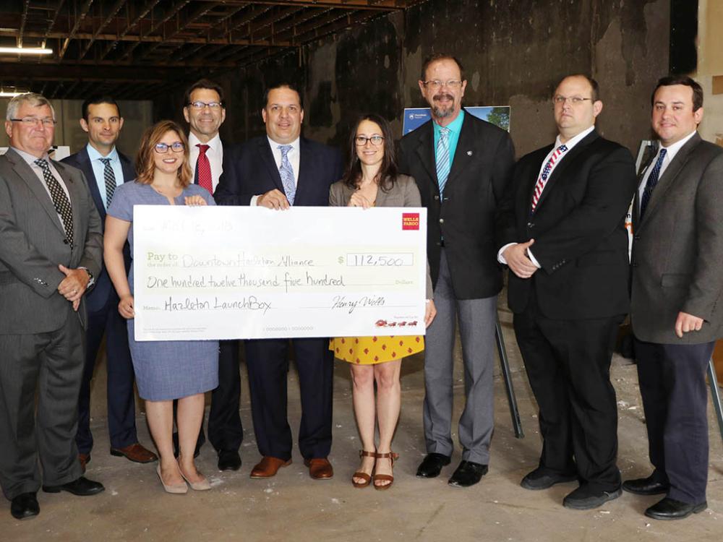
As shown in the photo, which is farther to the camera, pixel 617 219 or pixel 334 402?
pixel 334 402

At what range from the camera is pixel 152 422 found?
10.3 ft

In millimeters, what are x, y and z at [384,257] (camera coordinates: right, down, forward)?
(91, -53, 3061)

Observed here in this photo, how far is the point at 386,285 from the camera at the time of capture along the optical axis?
3066mm

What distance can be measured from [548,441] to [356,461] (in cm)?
89

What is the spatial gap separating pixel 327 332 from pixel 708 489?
1.72 meters

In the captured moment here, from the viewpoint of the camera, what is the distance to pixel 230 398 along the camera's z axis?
3.60 meters

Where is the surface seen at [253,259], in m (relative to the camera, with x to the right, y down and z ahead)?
(-0.42, -0.04, 3.01)

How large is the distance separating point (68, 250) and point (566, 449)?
216 cm

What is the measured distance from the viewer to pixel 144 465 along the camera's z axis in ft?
11.5

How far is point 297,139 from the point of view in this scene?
10.7 feet

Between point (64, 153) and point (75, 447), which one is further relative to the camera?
point (64, 153)

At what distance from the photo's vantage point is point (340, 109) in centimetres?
1142

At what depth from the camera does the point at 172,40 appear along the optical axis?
1161cm

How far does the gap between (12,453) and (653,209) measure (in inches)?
103

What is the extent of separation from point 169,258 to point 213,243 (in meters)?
0.18

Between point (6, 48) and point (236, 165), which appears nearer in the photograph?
point (236, 165)

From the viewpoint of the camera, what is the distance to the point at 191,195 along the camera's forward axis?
122 inches

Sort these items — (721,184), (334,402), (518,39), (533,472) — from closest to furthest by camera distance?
(721,184), (533,472), (334,402), (518,39)

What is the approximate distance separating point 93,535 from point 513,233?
1.95 metres

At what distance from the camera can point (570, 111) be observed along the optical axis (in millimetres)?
2885

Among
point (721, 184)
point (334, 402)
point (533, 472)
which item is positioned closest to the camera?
point (721, 184)

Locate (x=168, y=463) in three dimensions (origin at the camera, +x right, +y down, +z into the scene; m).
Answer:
(-0.80, 0.80, 3.19)
